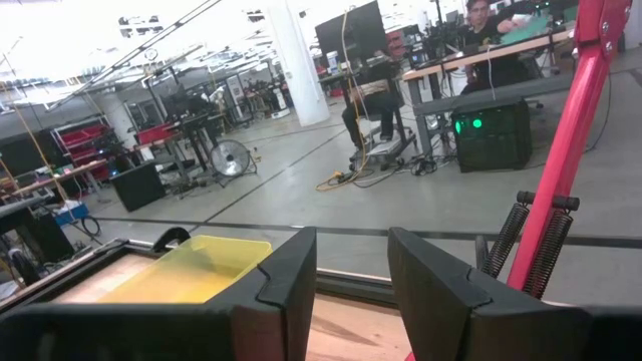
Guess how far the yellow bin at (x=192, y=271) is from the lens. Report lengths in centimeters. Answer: 49.6 cm
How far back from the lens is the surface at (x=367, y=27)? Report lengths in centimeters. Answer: 290.1 cm
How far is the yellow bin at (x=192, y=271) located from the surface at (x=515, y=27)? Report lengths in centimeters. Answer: 288.8 cm
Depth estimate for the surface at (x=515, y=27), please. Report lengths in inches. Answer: 96.5 in
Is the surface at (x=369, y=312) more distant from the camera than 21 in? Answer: no
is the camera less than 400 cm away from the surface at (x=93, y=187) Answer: no
